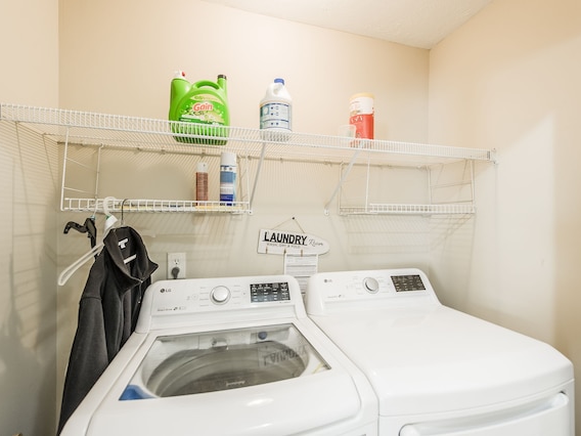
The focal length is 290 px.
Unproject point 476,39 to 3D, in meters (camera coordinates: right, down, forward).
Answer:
(0.96, -0.92, 1.51)

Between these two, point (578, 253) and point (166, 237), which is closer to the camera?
point (578, 253)

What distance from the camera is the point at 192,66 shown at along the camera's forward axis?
1.43 metres

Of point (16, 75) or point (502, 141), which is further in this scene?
point (502, 141)

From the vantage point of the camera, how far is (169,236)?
1.38m

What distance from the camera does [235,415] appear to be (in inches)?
25.3

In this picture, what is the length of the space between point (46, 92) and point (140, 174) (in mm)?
451

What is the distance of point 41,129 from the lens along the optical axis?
114 cm

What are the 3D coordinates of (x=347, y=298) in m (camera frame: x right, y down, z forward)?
(0.26, 0.37, 1.35)

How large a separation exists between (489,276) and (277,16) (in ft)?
5.59

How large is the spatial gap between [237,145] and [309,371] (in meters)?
1.05

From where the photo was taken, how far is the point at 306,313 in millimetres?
1309

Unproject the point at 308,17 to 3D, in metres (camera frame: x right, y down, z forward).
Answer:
(0.09, -1.06, 1.55)

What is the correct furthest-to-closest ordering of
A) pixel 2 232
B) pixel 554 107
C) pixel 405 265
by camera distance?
pixel 405 265 > pixel 554 107 > pixel 2 232

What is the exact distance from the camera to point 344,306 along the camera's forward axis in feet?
4.40

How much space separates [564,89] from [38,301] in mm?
2155

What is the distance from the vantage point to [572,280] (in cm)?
108

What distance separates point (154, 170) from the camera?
1373 millimetres

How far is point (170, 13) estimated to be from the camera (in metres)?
1.40

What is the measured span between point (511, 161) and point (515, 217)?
0.83 feet

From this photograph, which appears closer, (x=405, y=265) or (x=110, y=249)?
(x=110, y=249)

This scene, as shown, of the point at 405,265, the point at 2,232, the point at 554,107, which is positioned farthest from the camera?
the point at 405,265

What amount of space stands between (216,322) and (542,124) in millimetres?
1553
